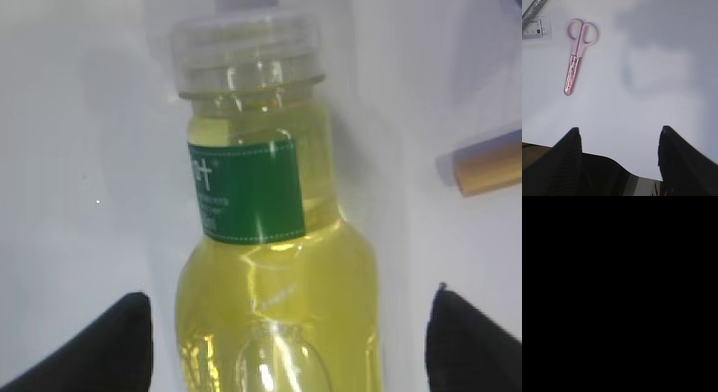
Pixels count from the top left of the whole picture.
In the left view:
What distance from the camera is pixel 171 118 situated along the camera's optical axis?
0.585 feet

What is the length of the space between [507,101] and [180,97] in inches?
4.20

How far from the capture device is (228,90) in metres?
0.127

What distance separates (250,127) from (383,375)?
0.127m

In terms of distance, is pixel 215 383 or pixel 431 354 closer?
pixel 431 354

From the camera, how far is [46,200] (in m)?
0.195

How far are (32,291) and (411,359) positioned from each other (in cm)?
15.1

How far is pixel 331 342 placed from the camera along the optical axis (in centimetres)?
14.0

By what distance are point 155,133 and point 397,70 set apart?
0.275ft

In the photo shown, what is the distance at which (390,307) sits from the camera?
193mm

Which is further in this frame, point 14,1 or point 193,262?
point 14,1

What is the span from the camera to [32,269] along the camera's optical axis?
0.206m

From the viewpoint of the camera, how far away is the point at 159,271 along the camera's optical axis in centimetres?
19.9

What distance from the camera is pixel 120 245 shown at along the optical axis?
198mm

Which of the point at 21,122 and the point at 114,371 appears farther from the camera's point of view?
the point at 21,122

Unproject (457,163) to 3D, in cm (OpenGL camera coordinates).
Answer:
(6.4, 1.1, -16.8)

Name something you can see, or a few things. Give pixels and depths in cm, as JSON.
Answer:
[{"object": "bottle", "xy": [274, 304], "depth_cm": 13.4}]

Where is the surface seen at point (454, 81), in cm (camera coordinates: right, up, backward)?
(6.2, 3.6, -16.3)
